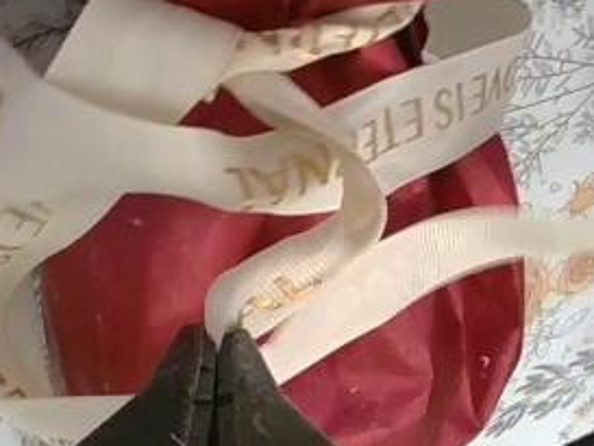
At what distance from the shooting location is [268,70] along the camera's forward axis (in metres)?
0.152

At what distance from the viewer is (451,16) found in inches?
8.55

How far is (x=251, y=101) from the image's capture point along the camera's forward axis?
15.2 centimetres

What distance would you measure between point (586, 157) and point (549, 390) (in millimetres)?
125

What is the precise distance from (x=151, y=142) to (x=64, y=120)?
16 mm

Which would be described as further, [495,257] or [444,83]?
[495,257]

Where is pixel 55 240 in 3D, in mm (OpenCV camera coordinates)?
(-49, 3, 168)

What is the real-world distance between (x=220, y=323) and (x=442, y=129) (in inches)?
3.27

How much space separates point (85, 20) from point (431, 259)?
0.105 meters

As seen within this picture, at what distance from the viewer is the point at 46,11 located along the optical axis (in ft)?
0.695

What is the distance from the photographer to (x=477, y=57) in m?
0.198

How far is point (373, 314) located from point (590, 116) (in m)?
0.181

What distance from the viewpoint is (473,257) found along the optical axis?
0.220 metres

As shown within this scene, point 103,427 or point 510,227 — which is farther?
point 510,227

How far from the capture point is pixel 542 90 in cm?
32.3

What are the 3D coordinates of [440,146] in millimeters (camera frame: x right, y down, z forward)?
(32, -17, 197)

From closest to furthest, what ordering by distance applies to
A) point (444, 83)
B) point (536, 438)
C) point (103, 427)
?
point (103, 427)
point (444, 83)
point (536, 438)

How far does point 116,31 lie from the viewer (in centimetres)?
14.3

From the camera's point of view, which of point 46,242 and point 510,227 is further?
point 510,227

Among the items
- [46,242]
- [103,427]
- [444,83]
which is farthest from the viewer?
[444,83]

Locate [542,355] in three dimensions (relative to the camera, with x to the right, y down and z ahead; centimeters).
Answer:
(11.3, 6.1, 40.2)

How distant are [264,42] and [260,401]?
0.229 feet

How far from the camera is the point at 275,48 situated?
0.149 meters
